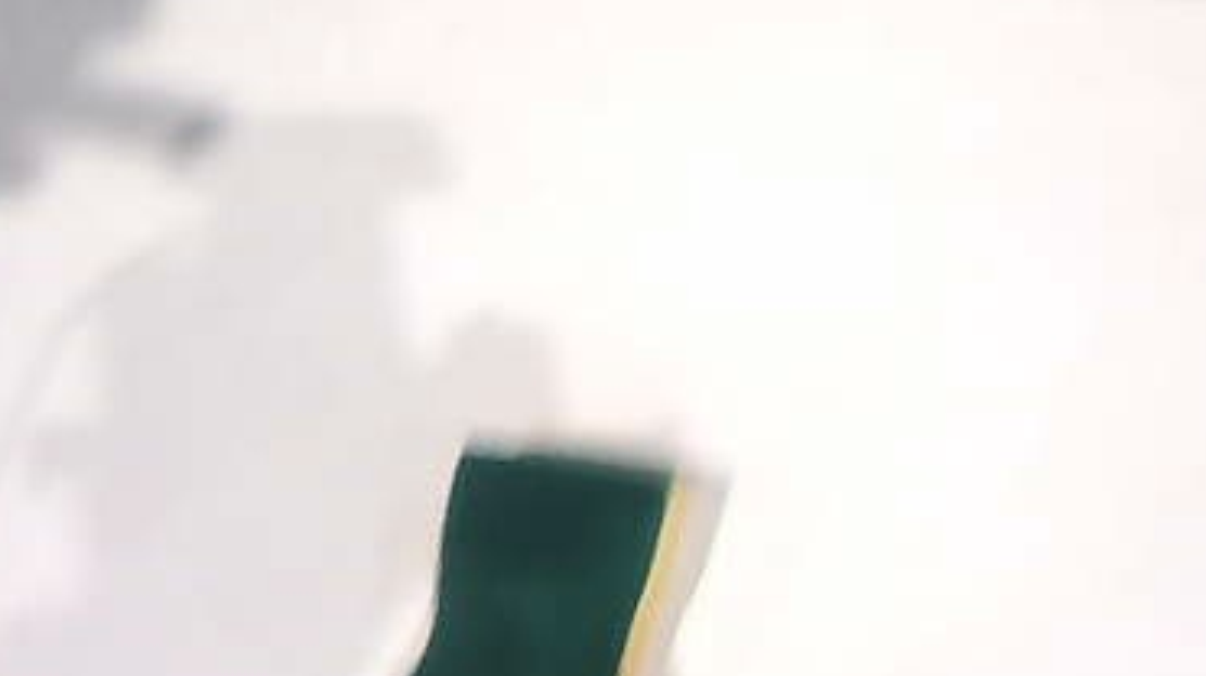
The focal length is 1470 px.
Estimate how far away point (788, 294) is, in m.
0.498
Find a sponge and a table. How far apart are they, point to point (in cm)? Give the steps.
Sponge: pixel (537, 628), depth ≈ 44.2 cm
Table: pixel (1162, 427), depth ≈ 45.7 cm
Gap in the image plane ≈ 19.9 cm
Depth gap = 45.7 - 44.2 = 1.5 cm
Straight-line distance = √(gap in the image plane² + depth gap²) = √(19.9² + 1.5²) = 20.0 cm
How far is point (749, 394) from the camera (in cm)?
48.6
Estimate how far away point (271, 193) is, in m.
0.550
